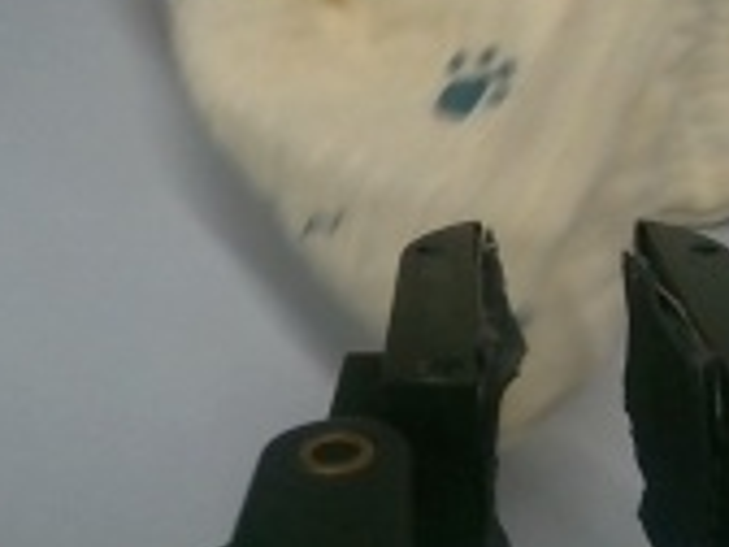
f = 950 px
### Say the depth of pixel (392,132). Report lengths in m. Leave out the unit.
0.144

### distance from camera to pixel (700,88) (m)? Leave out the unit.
0.158

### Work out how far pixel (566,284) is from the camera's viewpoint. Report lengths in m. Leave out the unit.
0.129

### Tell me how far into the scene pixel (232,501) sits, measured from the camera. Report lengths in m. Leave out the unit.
0.150

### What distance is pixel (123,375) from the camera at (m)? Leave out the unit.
0.164

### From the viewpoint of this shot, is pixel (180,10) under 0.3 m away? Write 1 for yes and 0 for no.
1

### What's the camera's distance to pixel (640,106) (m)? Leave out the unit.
0.141

